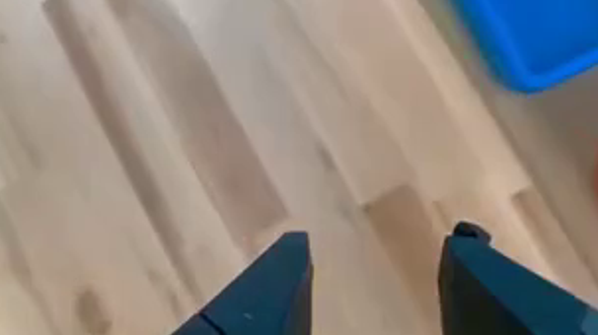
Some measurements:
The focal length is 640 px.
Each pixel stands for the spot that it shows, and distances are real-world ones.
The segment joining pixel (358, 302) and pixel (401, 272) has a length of 0.036 m.
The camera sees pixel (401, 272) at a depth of 0.437 m.
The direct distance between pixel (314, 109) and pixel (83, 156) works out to 0.170 m.
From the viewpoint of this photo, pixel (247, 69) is 0.467 m away.
